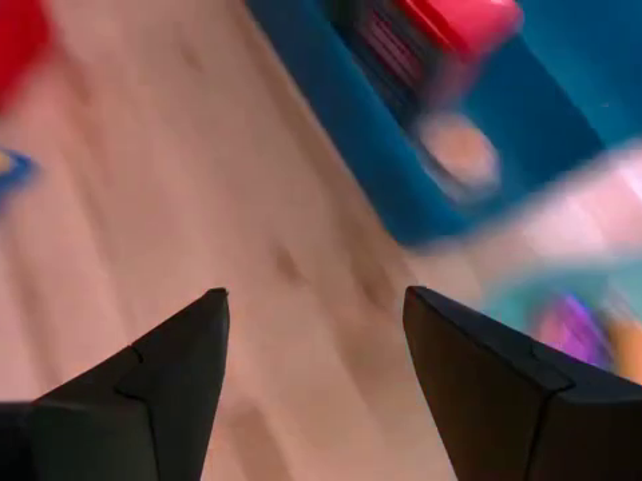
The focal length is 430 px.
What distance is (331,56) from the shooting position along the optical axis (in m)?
0.21

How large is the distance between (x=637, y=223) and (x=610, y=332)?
0.08 meters

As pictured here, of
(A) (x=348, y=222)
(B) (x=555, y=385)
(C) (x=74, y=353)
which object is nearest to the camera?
(B) (x=555, y=385)

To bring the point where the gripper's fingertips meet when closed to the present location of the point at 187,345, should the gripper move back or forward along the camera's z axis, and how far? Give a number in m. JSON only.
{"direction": "back", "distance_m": 0.037}

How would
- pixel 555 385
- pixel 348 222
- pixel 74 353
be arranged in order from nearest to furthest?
1. pixel 555 385
2. pixel 74 353
3. pixel 348 222

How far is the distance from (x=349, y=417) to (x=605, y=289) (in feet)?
0.54

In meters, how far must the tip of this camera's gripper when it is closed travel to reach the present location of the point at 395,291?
0.13

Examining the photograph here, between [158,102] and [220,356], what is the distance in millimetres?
199

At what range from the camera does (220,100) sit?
254mm

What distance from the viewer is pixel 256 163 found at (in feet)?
0.80

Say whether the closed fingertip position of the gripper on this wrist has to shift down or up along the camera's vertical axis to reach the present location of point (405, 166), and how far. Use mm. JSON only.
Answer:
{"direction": "up", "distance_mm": 51}

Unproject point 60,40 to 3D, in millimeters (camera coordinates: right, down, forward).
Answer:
(-156, -120, 246)

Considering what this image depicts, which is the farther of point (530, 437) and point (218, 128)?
point (218, 128)

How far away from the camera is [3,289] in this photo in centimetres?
19.5

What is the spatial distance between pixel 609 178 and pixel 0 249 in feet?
1.17

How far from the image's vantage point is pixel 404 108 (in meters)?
0.24

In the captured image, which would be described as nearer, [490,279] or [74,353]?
[74,353]

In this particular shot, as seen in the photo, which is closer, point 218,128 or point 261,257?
point 261,257

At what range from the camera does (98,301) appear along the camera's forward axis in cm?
20.3

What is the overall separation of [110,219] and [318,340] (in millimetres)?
124

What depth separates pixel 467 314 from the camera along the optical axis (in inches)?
3.57

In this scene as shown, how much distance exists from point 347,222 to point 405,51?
0.299ft

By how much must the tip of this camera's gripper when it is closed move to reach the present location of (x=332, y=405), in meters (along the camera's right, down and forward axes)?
(0.004, 0.061, 0.100)

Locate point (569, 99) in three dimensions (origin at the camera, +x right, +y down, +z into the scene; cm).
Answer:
(16.5, -9.5, 30.4)

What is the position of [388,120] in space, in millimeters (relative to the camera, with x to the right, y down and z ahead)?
(28, -51, 189)

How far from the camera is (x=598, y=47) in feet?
0.93

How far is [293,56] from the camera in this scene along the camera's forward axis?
249mm
